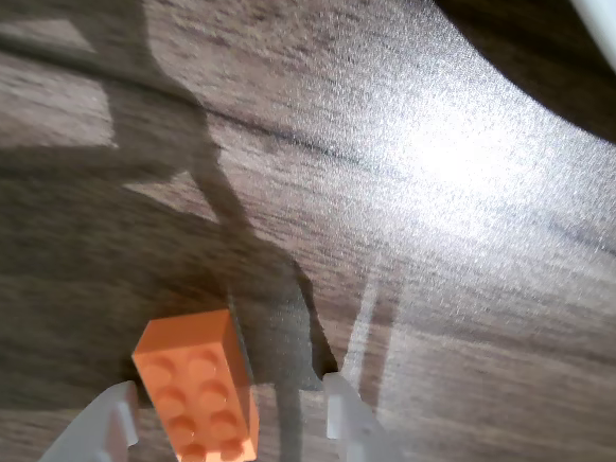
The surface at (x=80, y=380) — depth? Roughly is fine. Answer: 7 centimetres
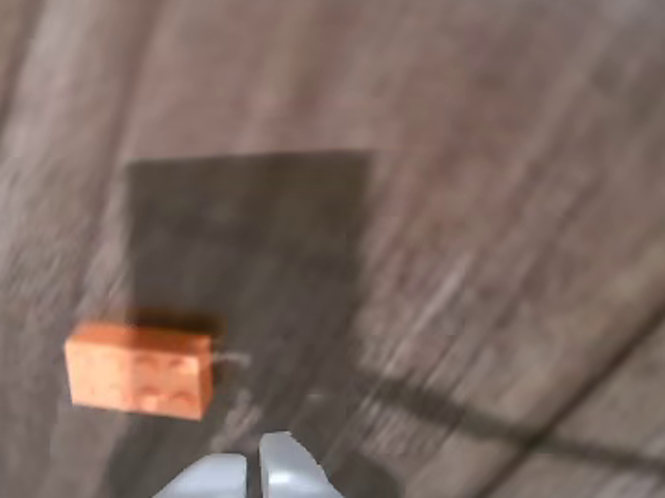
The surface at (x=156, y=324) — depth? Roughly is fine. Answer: 16 centimetres
